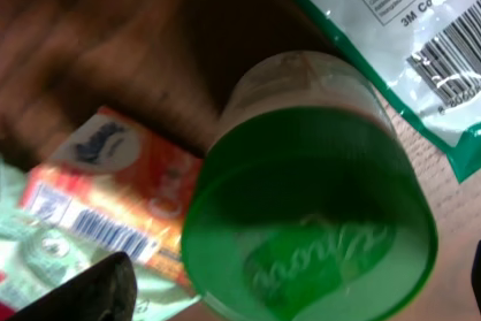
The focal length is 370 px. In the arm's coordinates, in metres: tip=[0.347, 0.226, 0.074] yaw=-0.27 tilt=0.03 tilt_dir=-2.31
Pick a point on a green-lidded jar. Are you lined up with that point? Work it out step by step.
Green-lidded jar: pixel (311, 236)
Where the gripper would land: (294, 272)
Error right in the image ≈ 0.004 m
Error up in the image ≈ 0.012 m
Image right, in the arm's axes = (cos(yaw), sin(yaw)) = (cos(-0.27), sin(-0.27)) = (0.964, -0.267)
Image up, in the arm's axes = (-sin(yaw), cos(yaw)) = (0.267, 0.964)
Move = error right * image right + error up * image up = 0.004 * (0.964, -0.267) + 0.012 * (0.267, 0.964) = (0.007, 0.011) m
New position = tip + move = (0.347, 0.226) + (0.007, 0.011) = (0.354, 0.237) m
Length of the move = sqrt(0.007^2 + 0.011^2) = 0.013 m
Lined up (within 0.02 m)? 0.013 < 0.02, so yes
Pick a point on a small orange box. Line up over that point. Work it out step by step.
Small orange box: pixel (111, 189)
Where the gripper would land: (294, 272)
Error right in the image ≈ -0.063 m
Error up in the image ≈ 0.003 m
Image right, in the arm's axes = (cos(yaw), sin(yaw)) = (cos(-0.27), sin(-0.27)) = (0.964, -0.267)
Image up, in the arm's axes = (-sin(yaw), cos(yaw)) = (0.267, 0.964)
Move = error right * image right + error up * image up = -0.063 * (0.964, -0.267) + 0.003 * (0.267, 0.964) = (-0.060, 0.020) m
New position = tip + move = (0.347, 0.226) + (-0.060, 0.020) = (0.287, 0.246) m
Length of the move = sqrt((-0.060)^2 + 0.020^2) = 0.063 m
Already lined up (within 0.02 m)? 0.063 >= 0.02, so no
